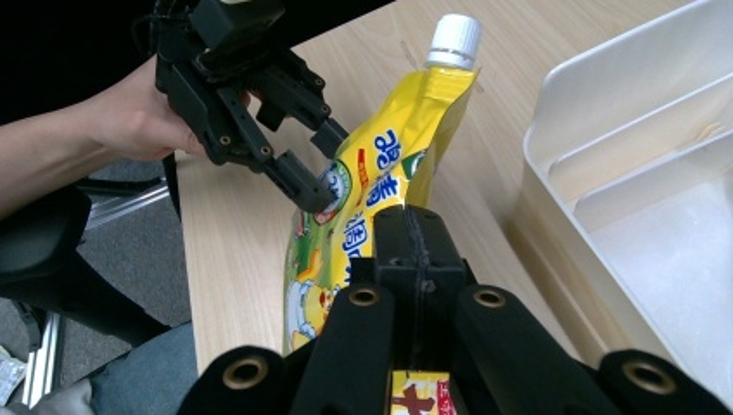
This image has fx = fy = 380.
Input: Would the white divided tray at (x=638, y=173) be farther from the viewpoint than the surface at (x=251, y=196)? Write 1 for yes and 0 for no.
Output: 0
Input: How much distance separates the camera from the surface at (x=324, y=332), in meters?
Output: The surface at (x=324, y=332) sits about 0.063 m away.
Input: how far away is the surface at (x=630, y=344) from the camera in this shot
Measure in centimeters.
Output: About 21.6 cm from the camera.
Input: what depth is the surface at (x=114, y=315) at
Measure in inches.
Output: It's about 19.2 in away.
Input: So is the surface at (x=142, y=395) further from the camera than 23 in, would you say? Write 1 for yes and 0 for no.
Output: 0
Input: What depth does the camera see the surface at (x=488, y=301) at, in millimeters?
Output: Estimated at 73 mm.
